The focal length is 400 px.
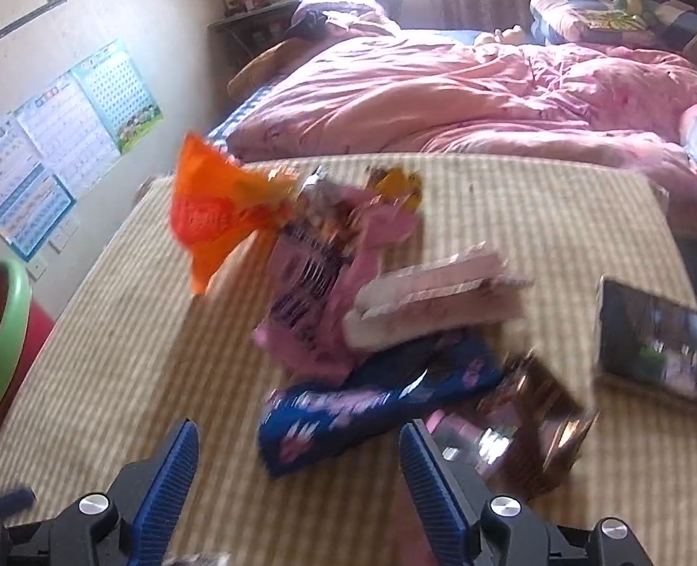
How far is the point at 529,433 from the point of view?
15.3cm

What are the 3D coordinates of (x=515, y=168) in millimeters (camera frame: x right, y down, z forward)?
(153, -106, 334)

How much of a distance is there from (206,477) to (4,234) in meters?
1.73

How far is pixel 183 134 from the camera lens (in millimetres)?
2232

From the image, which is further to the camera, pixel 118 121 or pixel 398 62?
pixel 118 121

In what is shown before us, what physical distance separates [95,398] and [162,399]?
6.8cm

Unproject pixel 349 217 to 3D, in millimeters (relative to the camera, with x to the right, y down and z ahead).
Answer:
(1, -40, 242)

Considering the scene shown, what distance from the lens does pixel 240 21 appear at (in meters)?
2.37

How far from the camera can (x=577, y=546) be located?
0.06m

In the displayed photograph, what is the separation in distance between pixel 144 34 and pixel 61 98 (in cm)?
71.6

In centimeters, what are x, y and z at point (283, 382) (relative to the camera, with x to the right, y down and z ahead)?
(-3.8, 5.9, 23.3)

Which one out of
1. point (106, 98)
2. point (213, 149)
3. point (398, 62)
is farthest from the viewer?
point (106, 98)

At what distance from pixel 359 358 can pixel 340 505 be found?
0.08 metres

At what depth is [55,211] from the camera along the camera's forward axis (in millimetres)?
1475

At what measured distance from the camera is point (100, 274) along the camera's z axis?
352mm

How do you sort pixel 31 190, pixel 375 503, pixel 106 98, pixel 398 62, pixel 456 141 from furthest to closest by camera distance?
pixel 106 98, pixel 31 190, pixel 398 62, pixel 456 141, pixel 375 503

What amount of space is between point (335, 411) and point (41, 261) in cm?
185.4

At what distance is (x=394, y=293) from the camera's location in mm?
219

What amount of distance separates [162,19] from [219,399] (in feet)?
8.47

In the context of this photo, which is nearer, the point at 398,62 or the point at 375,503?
the point at 375,503

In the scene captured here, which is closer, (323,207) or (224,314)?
(323,207)

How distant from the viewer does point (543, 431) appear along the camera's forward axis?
0.15 metres

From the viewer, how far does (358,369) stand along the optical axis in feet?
0.68
